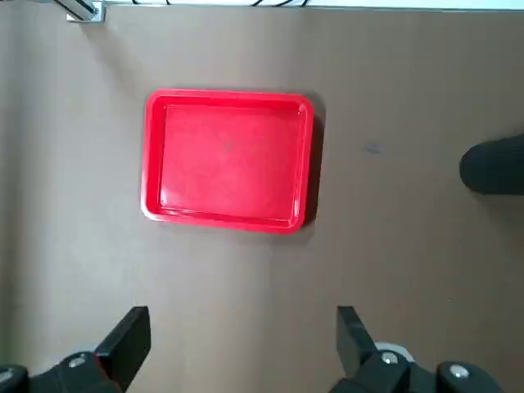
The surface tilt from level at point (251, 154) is 0°.
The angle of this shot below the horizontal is 82°.
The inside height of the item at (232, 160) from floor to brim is 1.2 inches.
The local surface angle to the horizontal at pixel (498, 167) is 87°.
